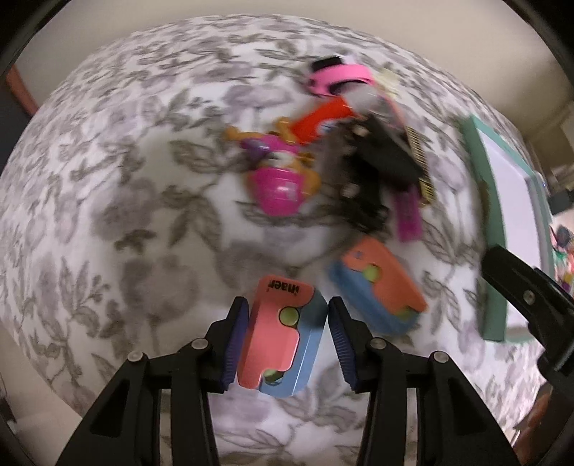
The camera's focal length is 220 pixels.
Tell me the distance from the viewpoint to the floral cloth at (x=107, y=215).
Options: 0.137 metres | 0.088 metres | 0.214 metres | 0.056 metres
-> 0.137 metres
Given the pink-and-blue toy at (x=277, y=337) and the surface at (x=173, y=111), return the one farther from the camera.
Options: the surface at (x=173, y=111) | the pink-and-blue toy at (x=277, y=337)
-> the surface at (x=173, y=111)
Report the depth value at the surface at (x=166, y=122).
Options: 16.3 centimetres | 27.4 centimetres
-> 16.3 centimetres
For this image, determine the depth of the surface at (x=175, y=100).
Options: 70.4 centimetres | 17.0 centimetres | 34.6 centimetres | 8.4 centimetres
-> 17.0 centimetres
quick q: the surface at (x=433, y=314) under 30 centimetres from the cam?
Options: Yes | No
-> Yes
